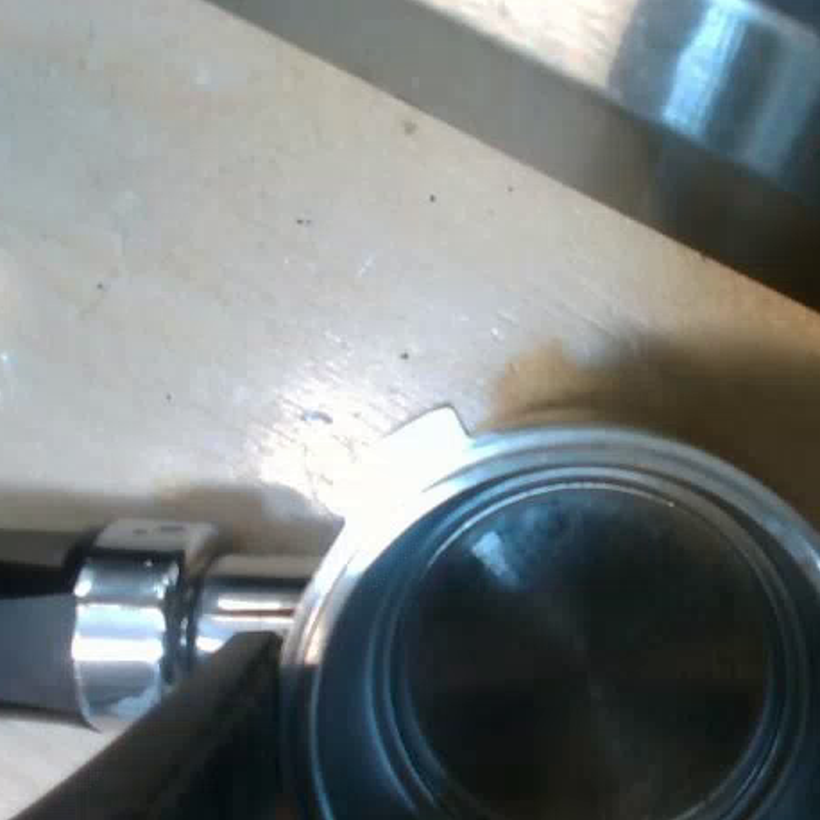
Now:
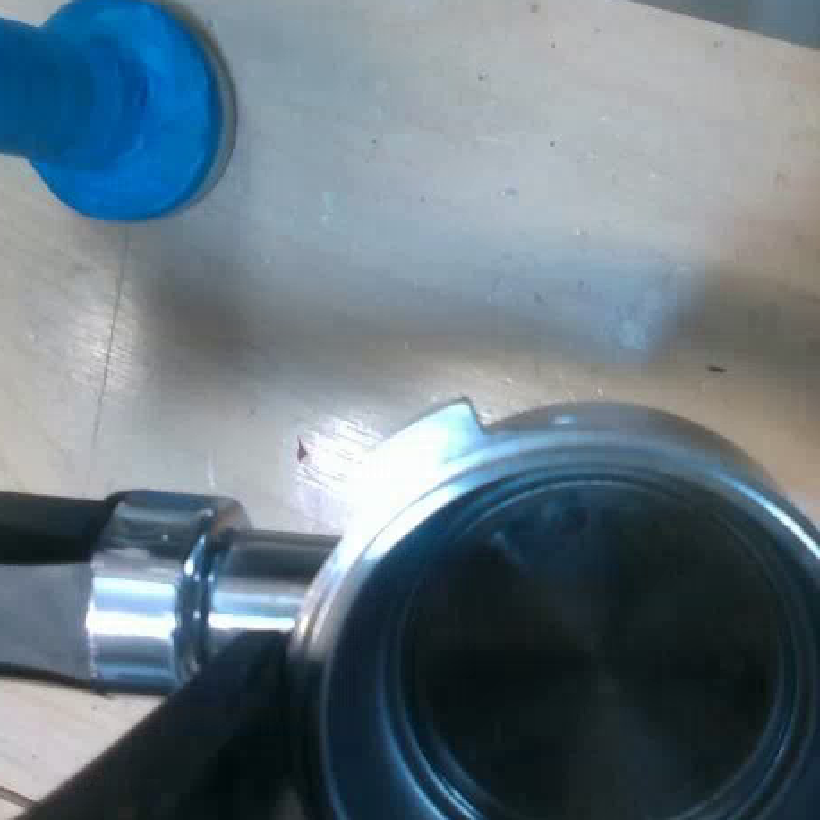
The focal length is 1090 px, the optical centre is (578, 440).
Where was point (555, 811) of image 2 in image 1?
moved
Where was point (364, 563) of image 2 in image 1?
moved
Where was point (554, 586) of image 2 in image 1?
moved
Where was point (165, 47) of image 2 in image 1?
out of view
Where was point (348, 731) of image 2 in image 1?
on the gripper
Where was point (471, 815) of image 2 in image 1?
moved
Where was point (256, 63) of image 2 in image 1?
out of view
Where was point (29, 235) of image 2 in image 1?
out of view
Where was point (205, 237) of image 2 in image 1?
out of view
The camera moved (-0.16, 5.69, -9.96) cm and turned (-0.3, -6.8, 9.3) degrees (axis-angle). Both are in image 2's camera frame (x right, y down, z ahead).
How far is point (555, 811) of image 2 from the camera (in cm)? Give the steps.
Same point in image 1: it moved, so can't triangulate
Estimated depth ≈ 12.2 cm
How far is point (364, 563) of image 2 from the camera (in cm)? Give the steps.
Same point in image 1: it moved, so can't triangulate
Estimated depth ≈ 10.5 cm
